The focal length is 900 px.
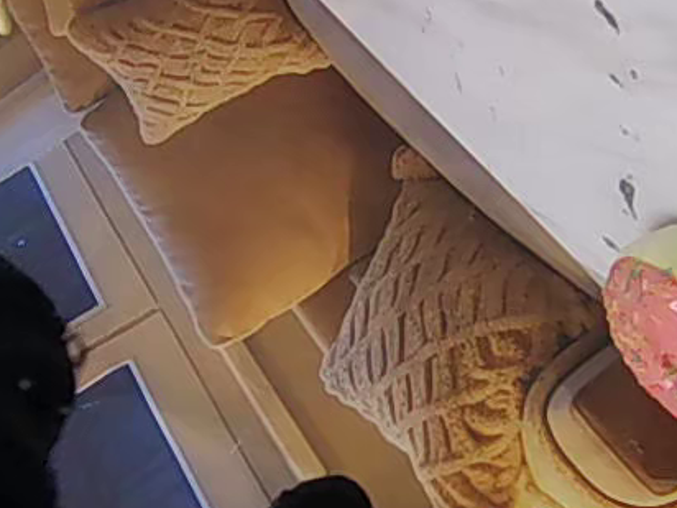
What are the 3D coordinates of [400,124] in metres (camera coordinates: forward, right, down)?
(0.697, 0.048, -0.096)

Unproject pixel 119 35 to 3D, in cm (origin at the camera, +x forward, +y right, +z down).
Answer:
(89.2, -20.6, -20.4)

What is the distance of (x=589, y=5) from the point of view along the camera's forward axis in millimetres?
291

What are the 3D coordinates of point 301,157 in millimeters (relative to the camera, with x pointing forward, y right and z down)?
(733, -28, -75)

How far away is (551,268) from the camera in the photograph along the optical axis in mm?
601

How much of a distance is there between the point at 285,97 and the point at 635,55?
0.528 metres

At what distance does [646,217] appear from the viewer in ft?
1.158

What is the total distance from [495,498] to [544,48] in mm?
272

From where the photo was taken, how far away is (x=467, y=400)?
1.804ft

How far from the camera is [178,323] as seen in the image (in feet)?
2.180

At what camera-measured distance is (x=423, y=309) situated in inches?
23.72

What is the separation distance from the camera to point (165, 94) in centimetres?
82.5

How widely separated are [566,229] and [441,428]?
6.22 inches

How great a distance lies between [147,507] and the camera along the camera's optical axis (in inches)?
22.66

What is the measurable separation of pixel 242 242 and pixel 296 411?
0.157 m

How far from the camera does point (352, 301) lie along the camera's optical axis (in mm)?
633

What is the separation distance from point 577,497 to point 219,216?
1.184 ft
